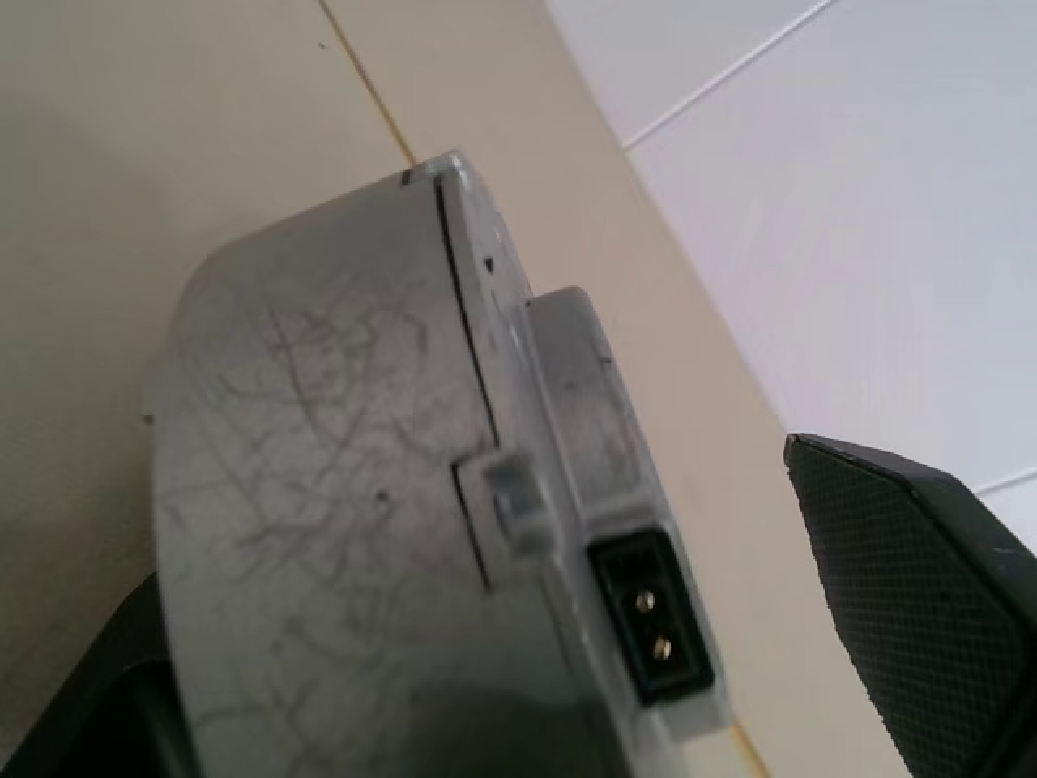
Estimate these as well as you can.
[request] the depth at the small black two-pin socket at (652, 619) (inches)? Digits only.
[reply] 2.5
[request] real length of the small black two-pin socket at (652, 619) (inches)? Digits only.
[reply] 0.6
